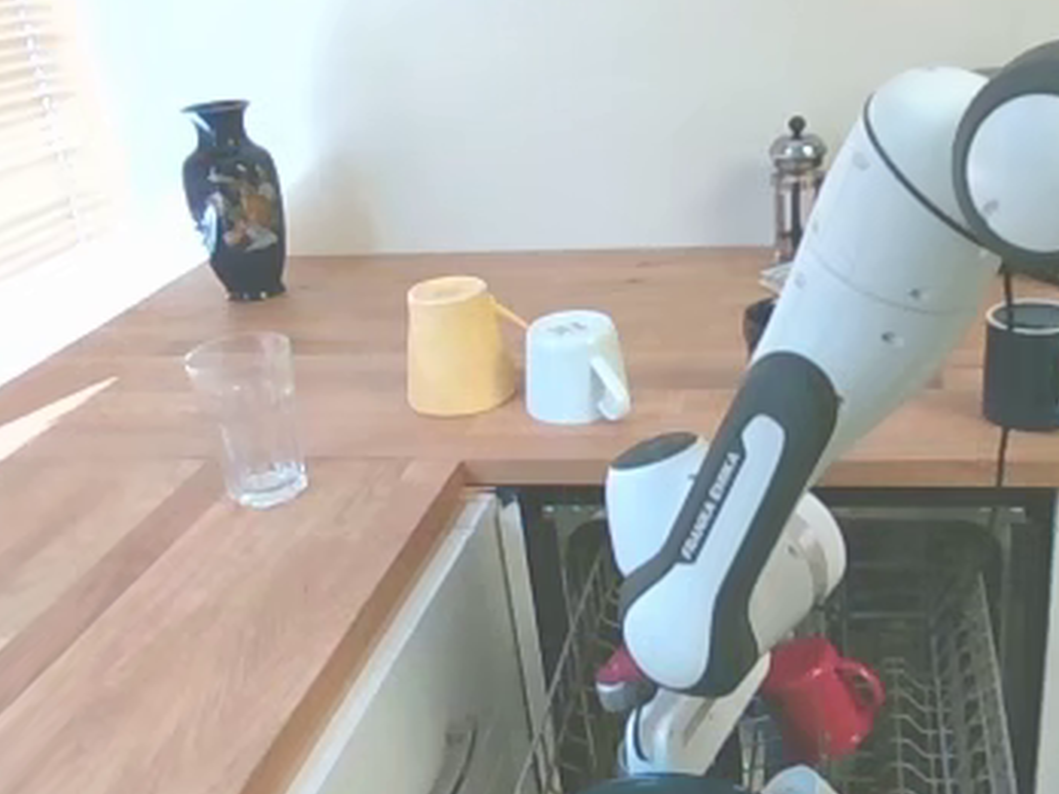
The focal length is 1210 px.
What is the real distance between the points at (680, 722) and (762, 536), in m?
0.235
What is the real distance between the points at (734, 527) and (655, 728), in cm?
22.0
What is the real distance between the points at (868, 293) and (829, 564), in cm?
23.7
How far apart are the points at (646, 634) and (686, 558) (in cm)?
6.2
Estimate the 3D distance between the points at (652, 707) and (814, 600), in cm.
15.0
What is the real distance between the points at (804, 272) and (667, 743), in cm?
37.1
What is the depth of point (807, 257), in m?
0.700
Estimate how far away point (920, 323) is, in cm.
67.7
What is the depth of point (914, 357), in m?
0.689
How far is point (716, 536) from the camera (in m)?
0.730
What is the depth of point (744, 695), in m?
0.985
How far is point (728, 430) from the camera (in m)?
0.713
